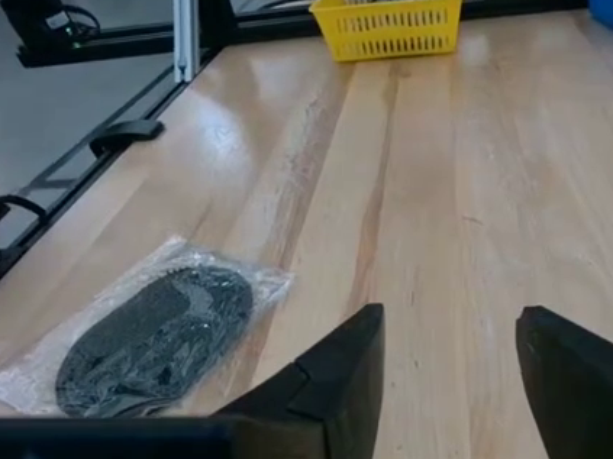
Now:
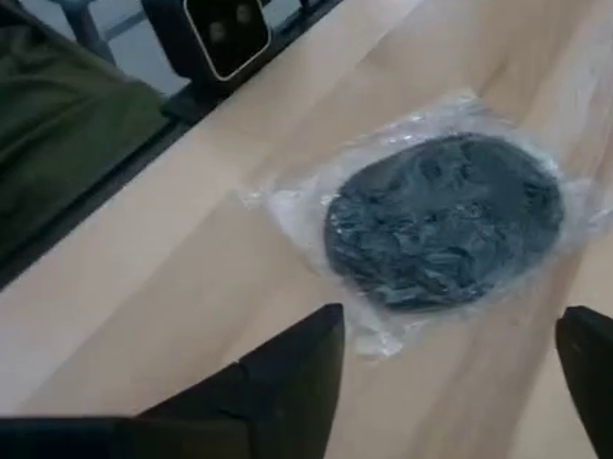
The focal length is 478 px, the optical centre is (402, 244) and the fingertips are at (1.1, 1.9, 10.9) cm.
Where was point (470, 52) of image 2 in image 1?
[182, 208]
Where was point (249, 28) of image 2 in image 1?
out of view
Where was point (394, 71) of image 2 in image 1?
[120, 242]
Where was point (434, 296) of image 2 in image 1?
[151, 403]
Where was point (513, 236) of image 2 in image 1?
[214, 334]
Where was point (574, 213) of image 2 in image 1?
[260, 297]
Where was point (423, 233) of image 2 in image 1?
[139, 359]
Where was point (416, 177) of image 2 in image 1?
[133, 318]
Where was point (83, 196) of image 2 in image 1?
out of view
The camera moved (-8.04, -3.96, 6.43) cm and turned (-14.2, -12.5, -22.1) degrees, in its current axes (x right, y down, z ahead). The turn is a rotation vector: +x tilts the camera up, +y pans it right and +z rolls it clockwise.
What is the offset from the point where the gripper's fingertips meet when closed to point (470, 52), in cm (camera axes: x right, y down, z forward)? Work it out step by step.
Match in image 1: (182, 208)
Lens distortion: small
With the camera's turn undone = (182, 208) rotated by (14.2, 12.5, 22.1) degrees = (338, 31)
Shift in x = 338 - 470 = -132 px
Pixels from centre = 338 - 402 = -64 px
Depth = (focal length * move right - pixels from centre * move ahead) / shift = (478 * (-8.04) - (-64) * 6.43) / (-132) = (-3843.12 - (-411.52)) / (-132) = -3431.6 / (-132) = 26.0 cm
Right of the camera = (x - centre x) * depth / focal length = (470 - 402) * 26.0 / 478 = 3.7 cm
Down from the camera = (y - centre y) * depth / focal length = (52 - 244) * 26.0 / 478 = -10.4 cm
Offset = (right, down, depth) - fingertips = (3.7, -10.4, 26.0) - (1.1, 1.9, 10.9) = (2.6, -12.3, 15.1) cm
Is that point where the fingertips would close? no
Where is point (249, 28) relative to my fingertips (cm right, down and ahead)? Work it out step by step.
Match in image 1: out of view, so can't triangulate
Depth by eye ≈ 23.1 cm
Right of the camera = (x - centre x) * depth / focal length = (249 - 402) * 23.1 / 478 = -7.4 cm
Down from the camera = (y - centre y) * depth / focal length = (28 - 244) * 23.1 / 478 = -10.4 cm
Offset = (right, down, depth) - fingertips = (-7.4, -10.4, 23.1) - (1.1, 1.9, 10.9) = (-8.5, -12.3, 12.2) cm
Is that point where the fingertips would close? no
